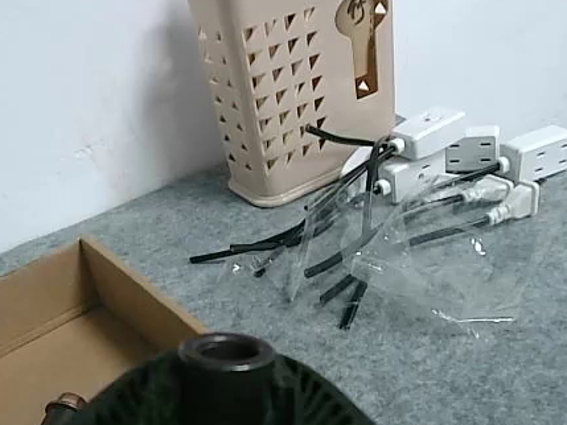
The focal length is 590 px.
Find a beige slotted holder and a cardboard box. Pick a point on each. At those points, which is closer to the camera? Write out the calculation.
Beige slotted holder: pixel (280, 64), depth ~ 41.0 cm
Cardboard box: pixel (60, 326), depth ~ 35.8 cm
Compare the depths: 35.8 < 41.0
Closer: cardboard box
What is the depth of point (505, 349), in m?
0.290
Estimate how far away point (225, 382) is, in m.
0.111
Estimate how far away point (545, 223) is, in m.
0.375
